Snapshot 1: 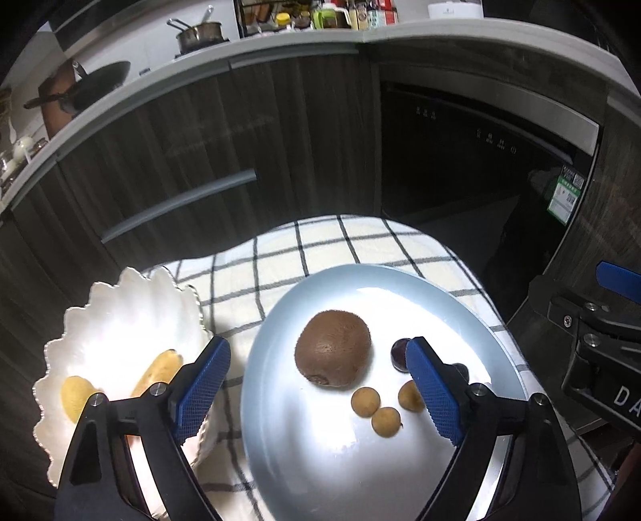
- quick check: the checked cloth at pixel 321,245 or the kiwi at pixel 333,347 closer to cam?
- the kiwi
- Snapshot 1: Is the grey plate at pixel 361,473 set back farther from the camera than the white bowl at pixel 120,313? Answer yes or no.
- no
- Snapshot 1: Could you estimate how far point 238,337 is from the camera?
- 241 millimeters
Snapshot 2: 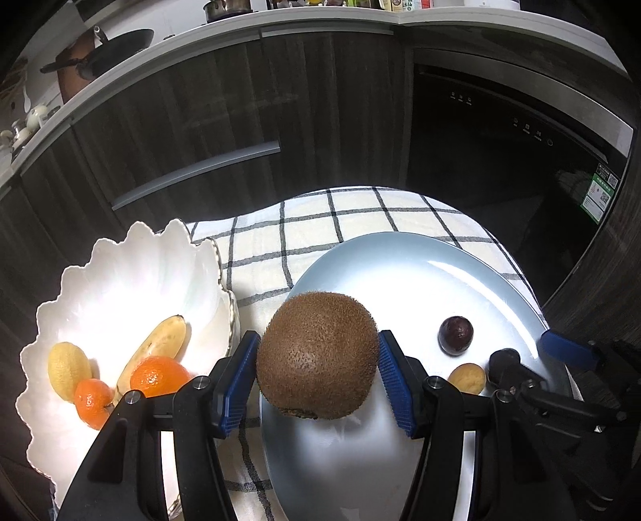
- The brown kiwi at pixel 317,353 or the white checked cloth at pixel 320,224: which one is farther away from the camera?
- the white checked cloth
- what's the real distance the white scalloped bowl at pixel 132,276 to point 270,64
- 585 millimeters
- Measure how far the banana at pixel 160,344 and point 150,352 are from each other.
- 12 millimeters
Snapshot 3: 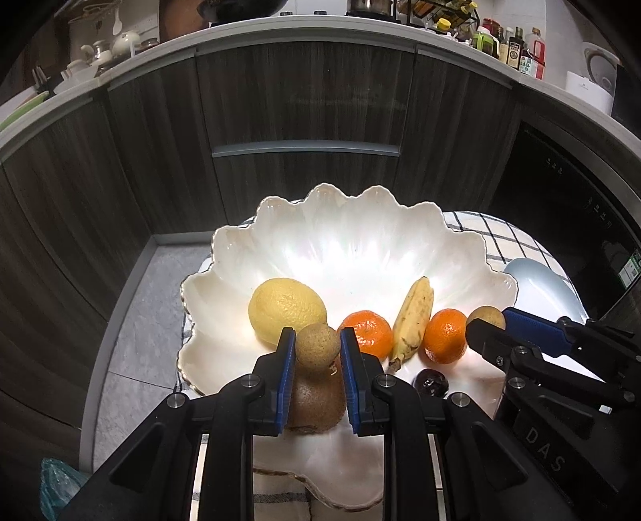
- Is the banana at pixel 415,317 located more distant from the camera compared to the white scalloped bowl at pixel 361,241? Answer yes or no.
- no
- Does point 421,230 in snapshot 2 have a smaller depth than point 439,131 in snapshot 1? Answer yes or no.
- yes
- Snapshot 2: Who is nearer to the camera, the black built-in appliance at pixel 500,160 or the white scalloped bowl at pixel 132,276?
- the white scalloped bowl
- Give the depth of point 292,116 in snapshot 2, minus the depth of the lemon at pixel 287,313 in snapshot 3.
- 408 millimeters
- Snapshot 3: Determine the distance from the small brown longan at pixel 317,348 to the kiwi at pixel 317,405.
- 52 millimeters
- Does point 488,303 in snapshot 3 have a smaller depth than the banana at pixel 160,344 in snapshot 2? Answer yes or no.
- no
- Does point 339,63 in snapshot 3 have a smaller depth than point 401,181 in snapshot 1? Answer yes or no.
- yes
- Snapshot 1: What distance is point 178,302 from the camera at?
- 225 millimeters
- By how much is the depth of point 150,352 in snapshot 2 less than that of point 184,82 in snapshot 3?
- 317 millimeters
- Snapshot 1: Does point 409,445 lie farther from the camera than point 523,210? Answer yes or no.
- no
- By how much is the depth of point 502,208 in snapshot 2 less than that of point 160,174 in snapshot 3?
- 295 millimeters
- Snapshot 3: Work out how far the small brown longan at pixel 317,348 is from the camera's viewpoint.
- 109 millimeters
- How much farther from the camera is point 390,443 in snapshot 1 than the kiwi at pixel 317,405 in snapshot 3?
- 20 millimeters
